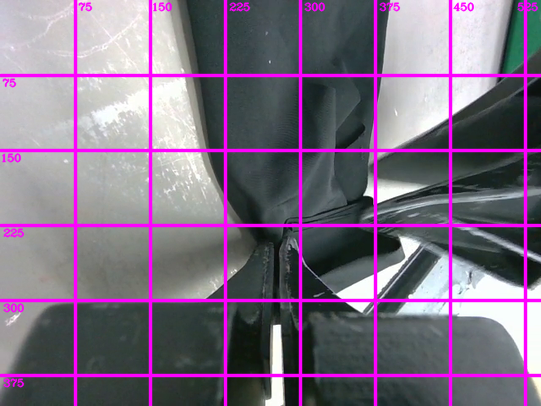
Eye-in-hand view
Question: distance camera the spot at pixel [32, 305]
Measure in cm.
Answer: 9.5 centimeters

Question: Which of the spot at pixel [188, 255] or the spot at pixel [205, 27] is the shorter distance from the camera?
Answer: the spot at pixel [205, 27]

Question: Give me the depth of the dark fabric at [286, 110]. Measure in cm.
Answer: 13.3 centimeters

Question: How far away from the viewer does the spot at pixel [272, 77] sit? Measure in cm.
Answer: 12.4 centimeters

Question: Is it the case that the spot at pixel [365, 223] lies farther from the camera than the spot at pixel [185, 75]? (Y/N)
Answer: Y

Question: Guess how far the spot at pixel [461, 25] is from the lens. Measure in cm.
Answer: 23.0 centimeters

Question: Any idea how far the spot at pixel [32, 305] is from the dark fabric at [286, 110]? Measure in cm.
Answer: 10.8 centimeters

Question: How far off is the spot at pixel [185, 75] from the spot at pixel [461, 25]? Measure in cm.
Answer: 21.9 centimeters

